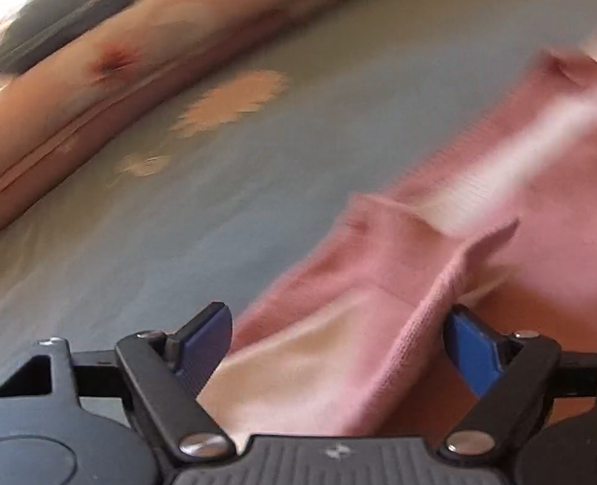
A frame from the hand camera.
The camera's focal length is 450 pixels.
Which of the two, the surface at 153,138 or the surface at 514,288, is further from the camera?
The surface at 153,138
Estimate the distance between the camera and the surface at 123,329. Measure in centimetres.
About 30.7 cm
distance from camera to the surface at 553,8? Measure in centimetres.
About 36.2 cm
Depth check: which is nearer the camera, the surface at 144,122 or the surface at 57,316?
The surface at 57,316
